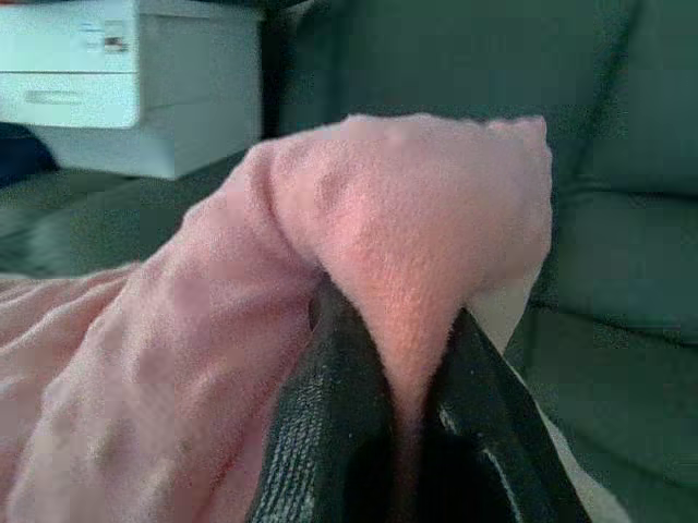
the depth at the surface at 203,289?
(A) 89.4 centimetres
(B) 10.1 centimetres
(C) 20.9 centimetres
(D) 43.2 centimetres
(B) 10.1 centimetres
Is the surface at 160,153 nearer the camera than the surface at 26,460 is?
(A) Yes
(B) No
(B) No
Say which is nearer to the lens: the surface at 257,230 or the surface at 407,352.
(A) the surface at 407,352
(B) the surface at 257,230
(A) the surface at 407,352
Say the depth of the surface at 299,294.
(A) 16.1 centimetres
(B) 25.1 centimetres
(C) 10.3 centimetres
(C) 10.3 centimetres
How far apart, point to point, are the surface at 203,289 and the surface at 96,473?
(A) 9.1 centimetres
(B) 19.9 centimetres
(C) 4.2 centimetres
(D) 1.9 centimetres
(C) 4.2 centimetres
